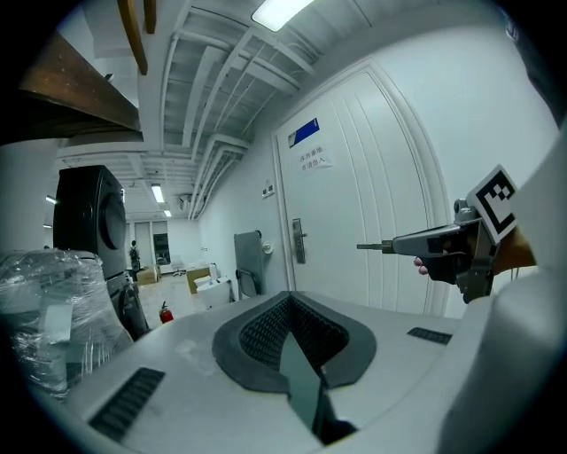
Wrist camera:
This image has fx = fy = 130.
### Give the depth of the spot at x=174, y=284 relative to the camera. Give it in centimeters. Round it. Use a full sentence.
The distance between the lens and the spot at x=174, y=284 is 336 cm.

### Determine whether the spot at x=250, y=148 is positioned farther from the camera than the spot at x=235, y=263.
no

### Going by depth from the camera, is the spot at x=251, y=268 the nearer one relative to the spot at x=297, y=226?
no

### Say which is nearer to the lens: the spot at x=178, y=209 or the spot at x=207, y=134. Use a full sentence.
For the spot at x=178, y=209 versus the spot at x=207, y=134, closer to the camera is the spot at x=207, y=134.

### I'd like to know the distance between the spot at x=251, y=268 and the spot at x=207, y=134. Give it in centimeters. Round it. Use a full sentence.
distance from the spot at x=251, y=268 to the spot at x=207, y=134 is roughly 189 cm

